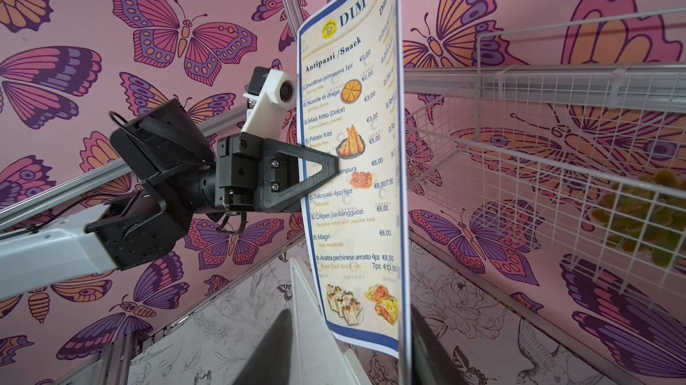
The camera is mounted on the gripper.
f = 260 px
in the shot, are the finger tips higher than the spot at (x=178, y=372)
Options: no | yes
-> yes
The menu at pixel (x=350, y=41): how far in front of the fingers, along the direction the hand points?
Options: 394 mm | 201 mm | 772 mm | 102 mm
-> 201 mm
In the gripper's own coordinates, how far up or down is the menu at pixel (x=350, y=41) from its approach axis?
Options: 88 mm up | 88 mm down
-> 88 mm up
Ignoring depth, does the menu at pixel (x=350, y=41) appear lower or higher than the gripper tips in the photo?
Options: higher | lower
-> higher
